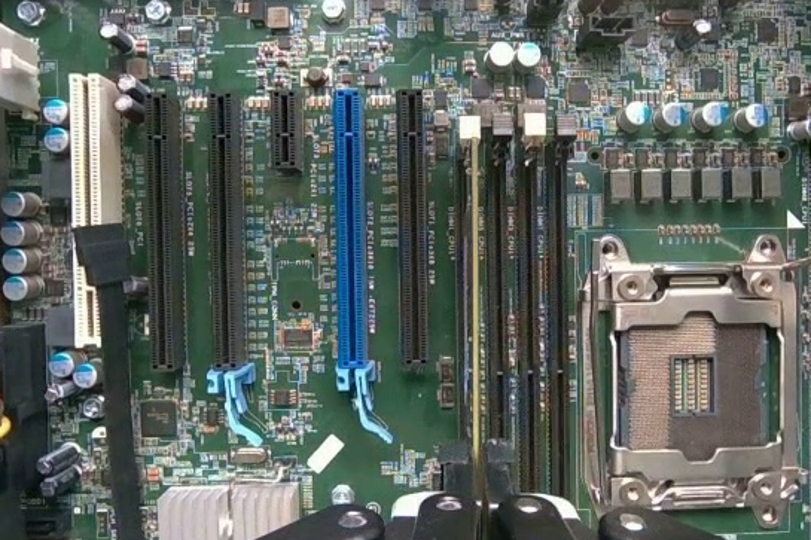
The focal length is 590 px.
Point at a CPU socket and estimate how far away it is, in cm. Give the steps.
Location: (689, 357)
Edge pixels: (690, 264), (694, 508)
Apparent span = sqrt((694 - 690)**2 + (508 - 264)**2) = 244 px
Actual span ~ 8.4 cm
Depth = focal length * actual span / apparent span = 590 * 8.4 / 244 = 20.3 cm
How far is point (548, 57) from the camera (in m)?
0.20
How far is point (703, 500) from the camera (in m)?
0.20
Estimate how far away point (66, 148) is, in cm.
18.9
